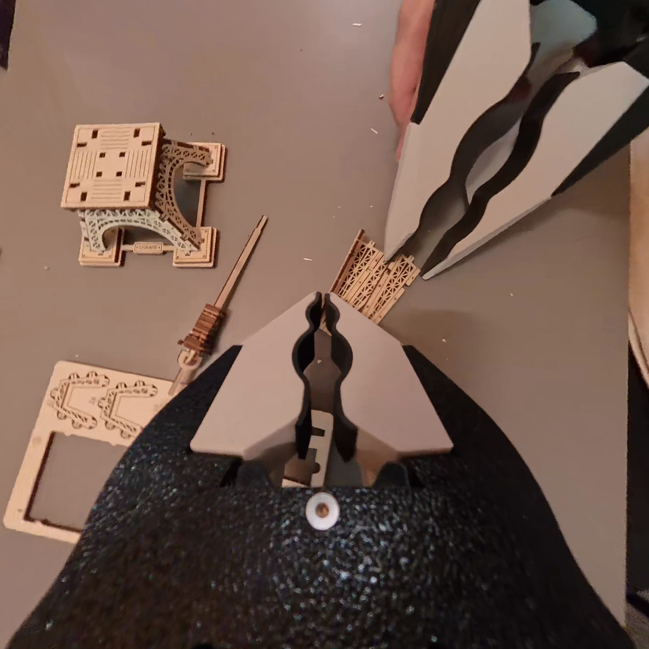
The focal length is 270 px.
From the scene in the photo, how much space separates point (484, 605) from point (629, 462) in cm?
22.8

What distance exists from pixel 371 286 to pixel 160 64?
0.719ft

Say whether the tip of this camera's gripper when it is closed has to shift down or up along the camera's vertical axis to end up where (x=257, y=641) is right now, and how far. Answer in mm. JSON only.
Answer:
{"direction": "down", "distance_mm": 57}

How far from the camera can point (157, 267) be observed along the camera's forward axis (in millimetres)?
170

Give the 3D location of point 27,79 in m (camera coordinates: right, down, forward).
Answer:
(-0.212, -0.175, 0.194)

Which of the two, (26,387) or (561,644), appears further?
(26,387)

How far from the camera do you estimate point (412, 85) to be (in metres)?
0.132

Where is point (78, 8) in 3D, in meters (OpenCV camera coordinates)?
(-0.183, -0.235, 0.203)

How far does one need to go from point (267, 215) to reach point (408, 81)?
0.329ft

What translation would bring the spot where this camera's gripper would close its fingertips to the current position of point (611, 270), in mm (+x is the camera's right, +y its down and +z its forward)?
(169, -17, 8)

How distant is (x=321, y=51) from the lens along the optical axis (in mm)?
191

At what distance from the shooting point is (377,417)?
0.072m

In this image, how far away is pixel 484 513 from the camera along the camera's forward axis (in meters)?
0.053

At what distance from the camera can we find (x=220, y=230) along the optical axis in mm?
173

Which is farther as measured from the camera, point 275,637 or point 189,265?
point 189,265

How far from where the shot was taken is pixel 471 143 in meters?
0.175

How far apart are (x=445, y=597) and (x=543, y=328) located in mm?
163

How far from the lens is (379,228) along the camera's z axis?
170mm

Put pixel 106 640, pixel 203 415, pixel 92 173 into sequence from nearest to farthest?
pixel 106 640 → pixel 203 415 → pixel 92 173

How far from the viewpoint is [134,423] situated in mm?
153

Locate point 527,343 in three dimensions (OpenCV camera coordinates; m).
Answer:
(0.116, 0.011, 0.156)

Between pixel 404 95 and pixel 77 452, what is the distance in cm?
26.0

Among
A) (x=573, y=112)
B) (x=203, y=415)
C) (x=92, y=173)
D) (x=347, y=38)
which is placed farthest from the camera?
(x=347, y=38)

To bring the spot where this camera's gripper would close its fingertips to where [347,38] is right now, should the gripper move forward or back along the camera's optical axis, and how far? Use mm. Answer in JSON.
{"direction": "forward", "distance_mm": 39}

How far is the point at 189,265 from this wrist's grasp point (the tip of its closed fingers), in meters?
0.086

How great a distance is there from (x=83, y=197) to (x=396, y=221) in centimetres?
16.1
